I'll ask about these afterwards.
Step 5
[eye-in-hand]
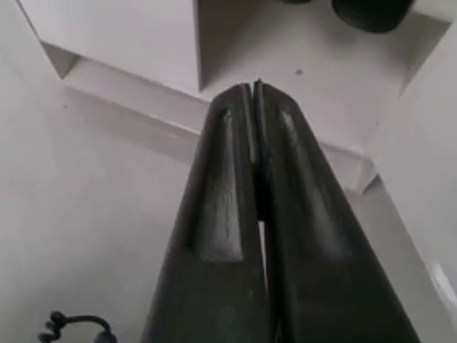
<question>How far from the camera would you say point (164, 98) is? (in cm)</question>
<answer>90.9 centimetres.</answer>
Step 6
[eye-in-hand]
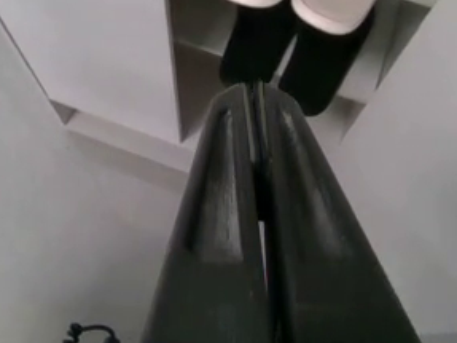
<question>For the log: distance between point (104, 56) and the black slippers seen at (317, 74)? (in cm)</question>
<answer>31.1 centimetres.</answer>
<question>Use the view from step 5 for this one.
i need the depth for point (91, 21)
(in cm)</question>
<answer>69.5 centimetres.</answer>
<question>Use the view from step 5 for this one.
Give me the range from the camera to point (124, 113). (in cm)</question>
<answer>94.5 centimetres.</answer>
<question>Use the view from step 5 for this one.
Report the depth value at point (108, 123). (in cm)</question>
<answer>93.8 centimetres.</answer>
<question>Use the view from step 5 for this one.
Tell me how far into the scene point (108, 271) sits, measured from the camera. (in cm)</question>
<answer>87.3 centimetres.</answer>
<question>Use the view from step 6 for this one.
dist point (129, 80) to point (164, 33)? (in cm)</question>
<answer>18.1 centimetres.</answer>
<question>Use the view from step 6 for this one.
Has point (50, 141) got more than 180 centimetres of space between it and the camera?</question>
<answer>Nope.</answer>
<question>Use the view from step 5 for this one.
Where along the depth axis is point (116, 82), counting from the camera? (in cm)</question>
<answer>92.1 centimetres.</answer>
